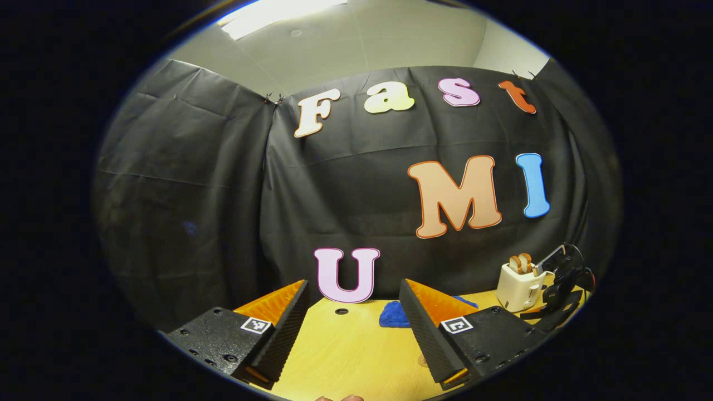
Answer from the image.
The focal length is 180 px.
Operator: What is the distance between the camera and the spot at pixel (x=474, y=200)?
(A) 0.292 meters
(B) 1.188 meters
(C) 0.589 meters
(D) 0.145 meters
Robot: C
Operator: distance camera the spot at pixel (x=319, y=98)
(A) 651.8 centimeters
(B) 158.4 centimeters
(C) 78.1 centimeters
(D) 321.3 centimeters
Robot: C
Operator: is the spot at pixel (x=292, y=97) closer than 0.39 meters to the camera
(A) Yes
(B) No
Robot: B
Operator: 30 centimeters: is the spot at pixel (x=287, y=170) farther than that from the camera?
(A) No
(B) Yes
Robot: B
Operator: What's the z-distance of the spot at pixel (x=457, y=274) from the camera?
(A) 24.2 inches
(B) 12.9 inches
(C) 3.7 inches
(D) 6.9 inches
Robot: A
